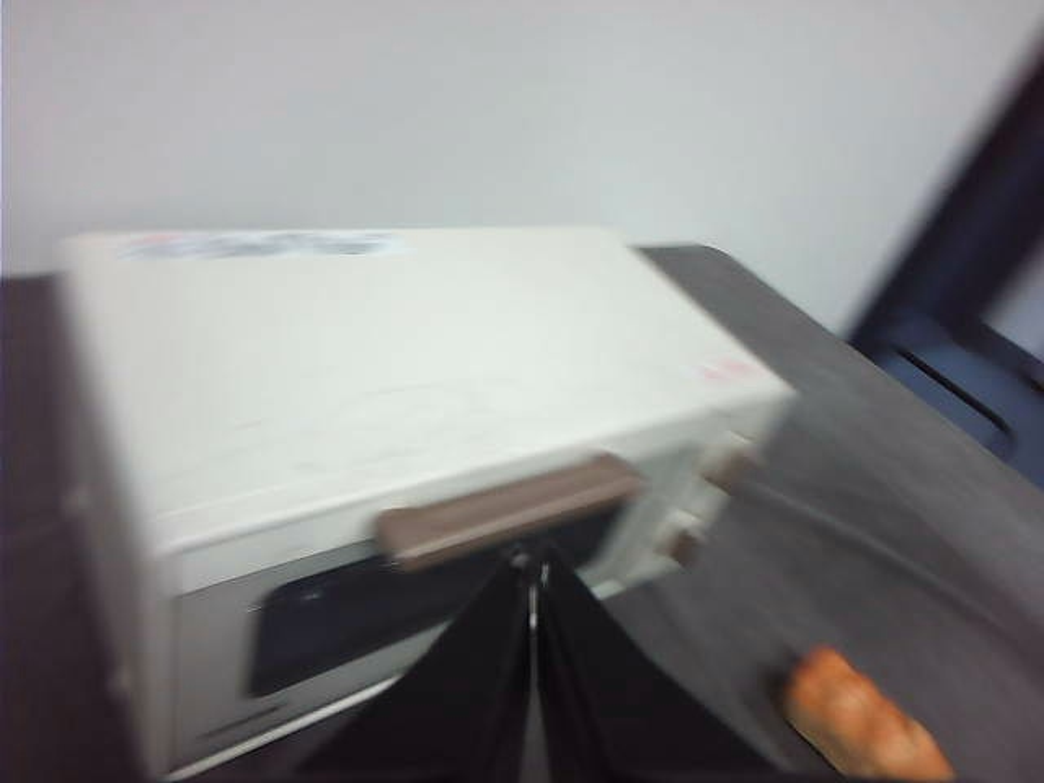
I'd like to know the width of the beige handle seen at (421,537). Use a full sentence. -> The estimated width of the beige handle seen at (421,537) is 2.4cm.
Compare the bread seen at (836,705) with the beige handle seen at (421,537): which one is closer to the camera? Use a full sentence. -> Between the bread seen at (836,705) and the beige handle seen at (421,537), the one more in the foreground is the beige handle.
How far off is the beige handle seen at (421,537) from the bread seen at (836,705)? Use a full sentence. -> The Euclidean distance from the bread seen at (836,705) to the beige handle seen at (421,537) measures 34.7cm.
